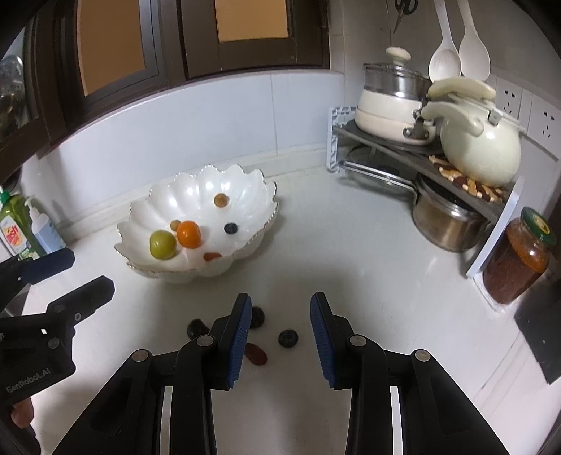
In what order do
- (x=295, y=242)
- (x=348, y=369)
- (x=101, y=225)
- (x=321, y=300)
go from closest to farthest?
(x=348, y=369), (x=321, y=300), (x=295, y=242), (x=101, y=225)

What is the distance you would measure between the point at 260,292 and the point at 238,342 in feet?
0.693

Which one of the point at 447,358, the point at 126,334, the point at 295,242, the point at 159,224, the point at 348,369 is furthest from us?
the point at 159,224

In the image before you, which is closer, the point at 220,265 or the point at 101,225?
the point at 220,265

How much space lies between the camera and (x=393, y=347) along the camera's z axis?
211mm

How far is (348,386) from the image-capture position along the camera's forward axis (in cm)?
6.2

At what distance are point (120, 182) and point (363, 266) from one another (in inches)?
20.77

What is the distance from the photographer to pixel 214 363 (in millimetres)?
67

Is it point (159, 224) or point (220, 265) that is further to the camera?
point (159, 224)

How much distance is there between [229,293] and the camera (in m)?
0.290

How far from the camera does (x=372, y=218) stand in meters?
0.393

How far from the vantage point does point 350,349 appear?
0.069 metres

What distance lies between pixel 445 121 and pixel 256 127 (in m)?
0.382

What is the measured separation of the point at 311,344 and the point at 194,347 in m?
0.195

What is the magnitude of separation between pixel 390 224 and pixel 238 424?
0.390 metres

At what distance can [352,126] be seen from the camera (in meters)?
0.417

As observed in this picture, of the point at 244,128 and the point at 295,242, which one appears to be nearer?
the point at 295,242

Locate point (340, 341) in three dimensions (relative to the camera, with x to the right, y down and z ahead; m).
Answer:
(0.023, 0.043, 0.075)

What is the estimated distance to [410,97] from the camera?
0.954ft

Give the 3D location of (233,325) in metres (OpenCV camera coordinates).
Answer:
(-0.020, 0.042, 0.088)

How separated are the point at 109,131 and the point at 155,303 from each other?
366 millimetres

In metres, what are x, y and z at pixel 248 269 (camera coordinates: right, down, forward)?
(-0.047, 0.062, 0.319)

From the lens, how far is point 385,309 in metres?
0.252
